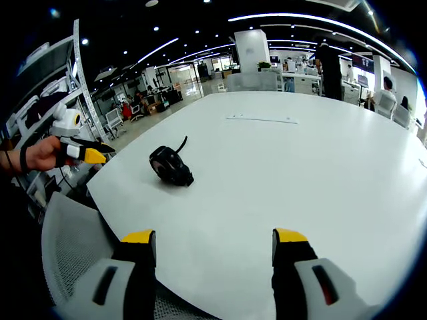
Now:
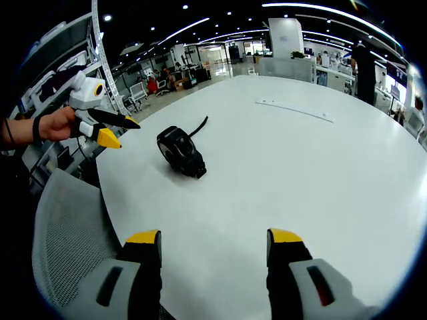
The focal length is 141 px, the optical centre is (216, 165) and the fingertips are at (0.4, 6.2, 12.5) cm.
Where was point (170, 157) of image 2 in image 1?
[162, 171]
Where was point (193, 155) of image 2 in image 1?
[181, 168]
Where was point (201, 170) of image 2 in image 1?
[190, 179]
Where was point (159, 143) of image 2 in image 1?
[152, 161]
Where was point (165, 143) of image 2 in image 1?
[157, 160]
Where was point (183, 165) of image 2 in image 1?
[173, 176]
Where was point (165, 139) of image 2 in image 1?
[157, 157]
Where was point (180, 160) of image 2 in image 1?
[171, 172]
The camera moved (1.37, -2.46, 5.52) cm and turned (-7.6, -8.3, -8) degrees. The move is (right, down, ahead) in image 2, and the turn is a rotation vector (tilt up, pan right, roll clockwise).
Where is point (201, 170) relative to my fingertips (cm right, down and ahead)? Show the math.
In image 1: (190, 179)
Lens distortion: small
With the camera's turn undone = (190, 179) rotated by (7.6, 8.3, 8) degrees = (210, 158)
Parallax in y = 158 − 170 = -12 px
Pixels from centre = 158 − 165 = -7 px
Depth = (focal length × move down − pixels from centre × move ahead) ÷ parallax = (141 × (-2.46) − (-7) × 5.52) ÷ (-12) = (-346.86 − (-38.64)) ÷ (-12) = -308.22 ÷ (-12) = 25.7 cm
Right of the camera = (x − centre x) × depth ÷ focal length = (201 − 216) × 25.7 ÷ 141 = -2.7 cm
Down from the camera = (y − centre y) × depth ÷ focal length = (170 − 165) × 25.7 ÷ 141 = 0.9 cm
Offset = (right, down, depth) − fingertips = (-2.7, 0.9, 25.7) − (0.4, 6.2, 12.5) = (-3.1, -5.3, 13.2) cm
Between the fingers? no
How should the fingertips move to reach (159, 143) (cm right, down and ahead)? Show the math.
In image 1: (152, 161)
Lens distortion: too large to triangulate
Depth by eye ≈ 25.3 cm
Right of the camera ≈ -10.7 cm
Down from the camera ≈ -4.1 cm
Offset = (right, down, depth) − fingertips = (-10.7, -4.1, 25.3) − (0.4, 6.2, 12.5) = (-11.1, -10.3, 12.8) cm
Between the fingers? no
